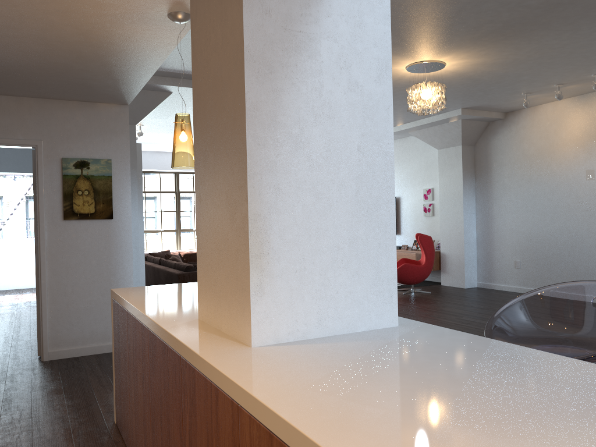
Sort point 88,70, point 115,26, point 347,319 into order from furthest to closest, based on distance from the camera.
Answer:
point 88,70 → point 115,26 → point 347,319

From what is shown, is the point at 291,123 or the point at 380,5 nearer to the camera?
the point at 291,123

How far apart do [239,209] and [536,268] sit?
25.0ft

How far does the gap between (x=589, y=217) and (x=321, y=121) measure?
6.94 meters

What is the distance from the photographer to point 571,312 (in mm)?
1970

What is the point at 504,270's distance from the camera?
28.7ft

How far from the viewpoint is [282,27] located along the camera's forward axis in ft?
5.72

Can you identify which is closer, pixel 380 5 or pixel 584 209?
pixel 380 5

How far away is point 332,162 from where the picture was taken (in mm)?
1831

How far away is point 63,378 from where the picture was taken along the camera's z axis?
4.34 meters

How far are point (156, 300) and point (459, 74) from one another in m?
4.90

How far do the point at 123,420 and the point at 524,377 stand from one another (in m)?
2.47

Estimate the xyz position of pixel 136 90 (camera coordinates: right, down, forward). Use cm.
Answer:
(-148, -122, 472)

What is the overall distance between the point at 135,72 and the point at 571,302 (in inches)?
140

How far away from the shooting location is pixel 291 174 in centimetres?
176

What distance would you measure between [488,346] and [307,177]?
800 mm

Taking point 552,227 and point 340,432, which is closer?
point 340,432

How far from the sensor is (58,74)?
415cm

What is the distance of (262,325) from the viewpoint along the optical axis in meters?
1.70

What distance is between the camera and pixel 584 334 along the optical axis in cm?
192

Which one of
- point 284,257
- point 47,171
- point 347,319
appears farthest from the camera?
point 47,171

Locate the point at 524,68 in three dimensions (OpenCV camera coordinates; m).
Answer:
(2.66, -1.82, 6.05)

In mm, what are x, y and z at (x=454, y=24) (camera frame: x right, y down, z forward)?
(1394, -1778, 4604)
